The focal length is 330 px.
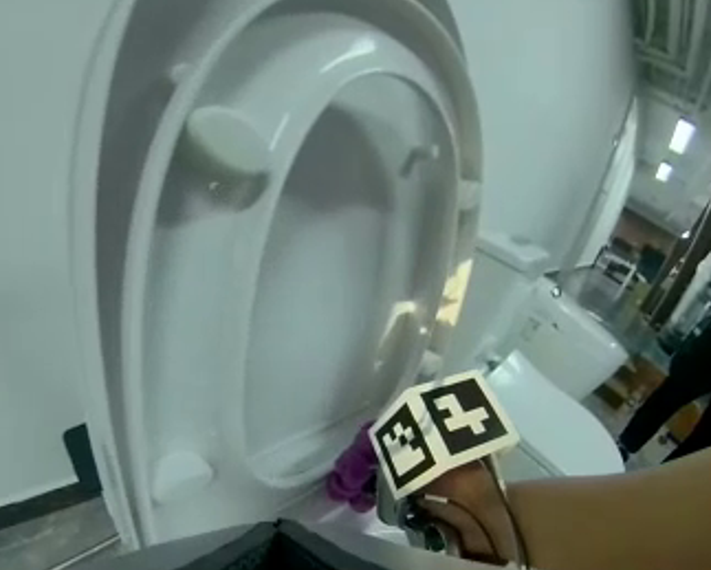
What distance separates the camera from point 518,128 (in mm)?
1277

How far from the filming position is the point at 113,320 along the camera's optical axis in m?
0.126

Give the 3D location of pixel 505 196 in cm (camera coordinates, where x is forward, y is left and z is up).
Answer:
(145.8, -64.2, 38.4)

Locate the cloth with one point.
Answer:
[348, 480]

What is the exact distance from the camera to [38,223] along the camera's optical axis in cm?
32.7

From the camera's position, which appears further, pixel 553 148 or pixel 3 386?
pixel 553 148

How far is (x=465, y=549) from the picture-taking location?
0.704 feet

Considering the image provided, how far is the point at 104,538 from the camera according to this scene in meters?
0.479

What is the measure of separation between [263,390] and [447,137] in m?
0.274

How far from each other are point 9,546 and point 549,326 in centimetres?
211.1

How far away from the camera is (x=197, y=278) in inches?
5.86

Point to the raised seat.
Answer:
(322,232)

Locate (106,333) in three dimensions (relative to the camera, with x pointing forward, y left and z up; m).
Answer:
(0.127, 0.115, -0.019)

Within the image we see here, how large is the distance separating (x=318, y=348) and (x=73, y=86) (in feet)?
1.456

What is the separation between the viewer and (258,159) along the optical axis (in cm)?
14.6

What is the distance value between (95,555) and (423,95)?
37.97 inches

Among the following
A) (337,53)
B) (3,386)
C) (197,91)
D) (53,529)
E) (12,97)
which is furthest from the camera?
(53,529)

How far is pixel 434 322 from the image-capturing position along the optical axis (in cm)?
41.6

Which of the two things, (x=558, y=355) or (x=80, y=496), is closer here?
(x=80, y=496)
